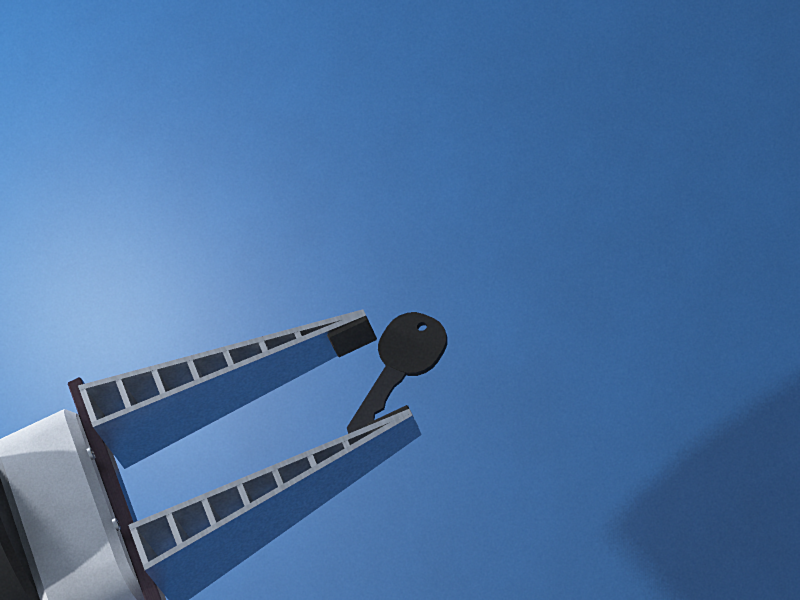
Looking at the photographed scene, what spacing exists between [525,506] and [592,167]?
0.192 meters

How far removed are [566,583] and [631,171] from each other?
0.228m

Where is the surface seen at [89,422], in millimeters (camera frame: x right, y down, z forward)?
(-123, 49, 871)

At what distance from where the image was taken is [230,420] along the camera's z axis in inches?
48.02

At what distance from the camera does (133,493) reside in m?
1.225

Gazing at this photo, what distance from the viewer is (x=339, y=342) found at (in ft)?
2.848

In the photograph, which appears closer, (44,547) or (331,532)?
(44,547)

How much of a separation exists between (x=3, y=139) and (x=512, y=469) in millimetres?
404

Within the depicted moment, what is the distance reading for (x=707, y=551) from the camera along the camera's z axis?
109.8 centimetres

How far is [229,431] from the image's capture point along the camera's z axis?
1.218m

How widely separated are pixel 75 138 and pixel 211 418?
1.588 feet

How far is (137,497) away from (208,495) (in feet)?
1.317

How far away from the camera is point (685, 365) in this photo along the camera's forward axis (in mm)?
1137

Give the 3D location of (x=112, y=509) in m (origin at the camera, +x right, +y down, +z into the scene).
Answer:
(-0.111, 0.081, 0.849)

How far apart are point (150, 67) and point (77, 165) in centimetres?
7.4

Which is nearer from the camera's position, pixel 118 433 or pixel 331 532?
pixel 118 433

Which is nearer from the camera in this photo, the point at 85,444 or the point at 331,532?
the point at 85,444

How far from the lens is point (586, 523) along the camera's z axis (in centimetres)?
112.6

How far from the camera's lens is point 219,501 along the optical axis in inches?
32.87

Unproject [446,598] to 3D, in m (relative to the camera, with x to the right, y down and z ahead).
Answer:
(0.024, 0.154, 1.138)

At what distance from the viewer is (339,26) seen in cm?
128.8
